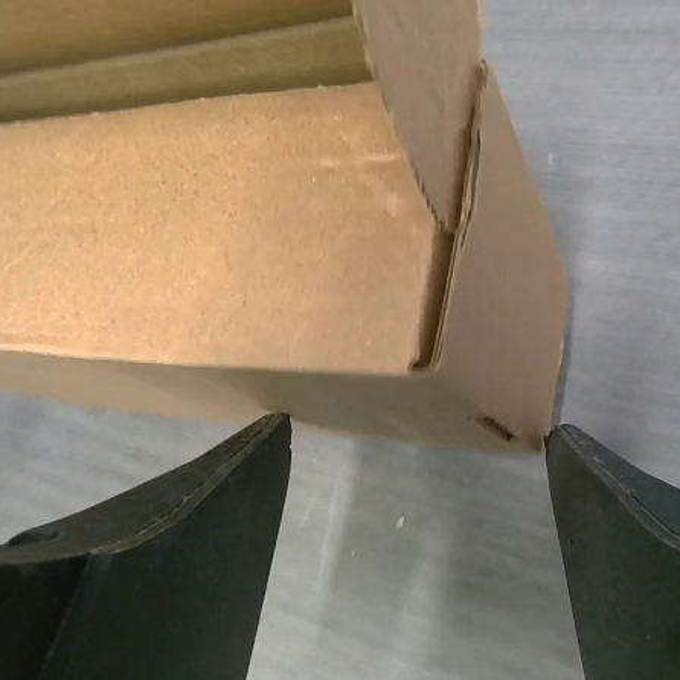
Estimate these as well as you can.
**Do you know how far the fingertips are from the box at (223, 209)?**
72 mm.

